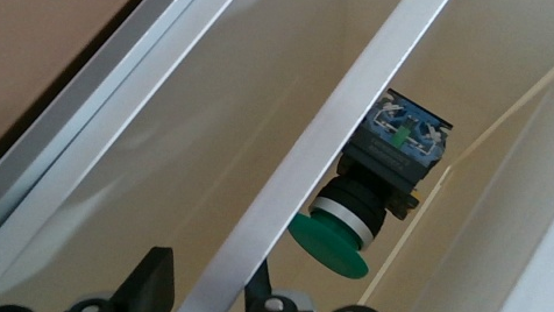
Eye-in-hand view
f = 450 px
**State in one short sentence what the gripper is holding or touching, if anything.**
The gripper doesn't appear to be holding anything.

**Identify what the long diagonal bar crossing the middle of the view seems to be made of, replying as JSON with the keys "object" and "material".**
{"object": "long diagonal bar", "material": "metal"}

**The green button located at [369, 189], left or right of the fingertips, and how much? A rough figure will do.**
right by 0.08 metres

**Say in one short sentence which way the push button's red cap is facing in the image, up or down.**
The push button's cap is green, not red, and it faces down toward the lower left of the image.

